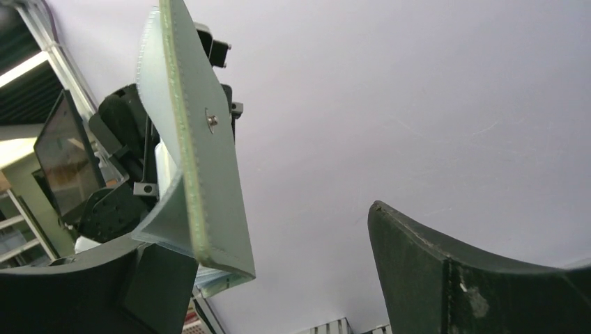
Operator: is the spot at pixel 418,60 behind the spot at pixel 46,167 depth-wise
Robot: no
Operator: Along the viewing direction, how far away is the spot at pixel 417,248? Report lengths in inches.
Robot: 3.7
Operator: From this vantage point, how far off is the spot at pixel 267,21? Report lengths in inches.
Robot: 22.6
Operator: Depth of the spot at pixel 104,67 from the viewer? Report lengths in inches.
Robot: 24.6
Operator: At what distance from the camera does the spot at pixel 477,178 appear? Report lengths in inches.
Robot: 23.8
